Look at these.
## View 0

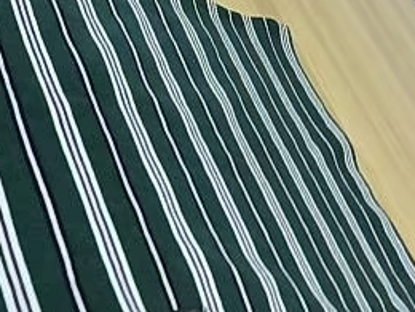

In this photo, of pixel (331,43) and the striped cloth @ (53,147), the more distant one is pixel (331,43).
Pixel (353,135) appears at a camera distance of 39.2 cm.
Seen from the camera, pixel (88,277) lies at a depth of 18.1 cm.
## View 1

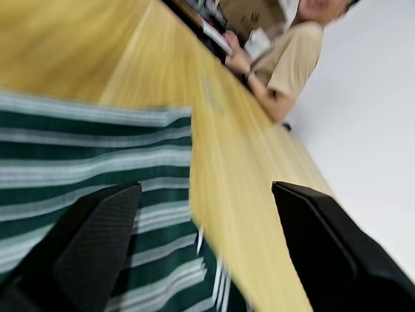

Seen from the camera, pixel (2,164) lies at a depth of 9.6 cm.
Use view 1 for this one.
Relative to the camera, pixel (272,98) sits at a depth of 79.6 cm.
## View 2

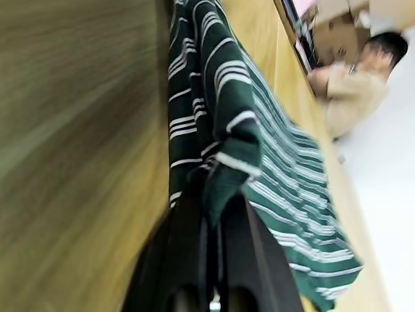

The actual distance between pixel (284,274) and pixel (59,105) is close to 8.1 cm.
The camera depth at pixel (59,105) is 6.8 cm.
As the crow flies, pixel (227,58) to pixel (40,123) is 7.7 cm.
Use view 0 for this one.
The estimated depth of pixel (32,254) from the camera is 17.8 cm.
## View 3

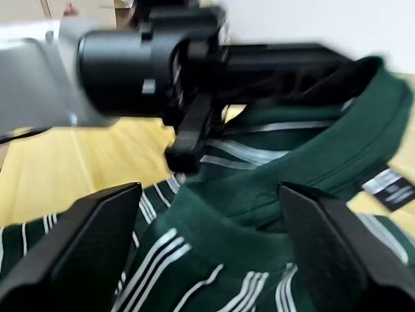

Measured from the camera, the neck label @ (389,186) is 9.1 cm away.
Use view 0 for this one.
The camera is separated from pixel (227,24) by 39.4 cm.
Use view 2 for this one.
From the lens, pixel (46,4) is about 7.5 cm away.
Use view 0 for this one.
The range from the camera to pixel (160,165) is 24.3 cm.
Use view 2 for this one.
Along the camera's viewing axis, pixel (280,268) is 5.8 cm out.
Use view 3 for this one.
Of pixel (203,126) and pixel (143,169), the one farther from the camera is pixel (143,169).
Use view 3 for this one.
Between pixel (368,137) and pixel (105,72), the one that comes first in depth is pixel (368,137).
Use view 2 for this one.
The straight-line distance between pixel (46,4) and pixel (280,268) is 11.0 cm.
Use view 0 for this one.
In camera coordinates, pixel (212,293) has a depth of 20.2 cm.
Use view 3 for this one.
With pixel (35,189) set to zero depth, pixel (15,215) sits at -4.1 cm.
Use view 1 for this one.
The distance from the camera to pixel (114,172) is 13.3 cm.
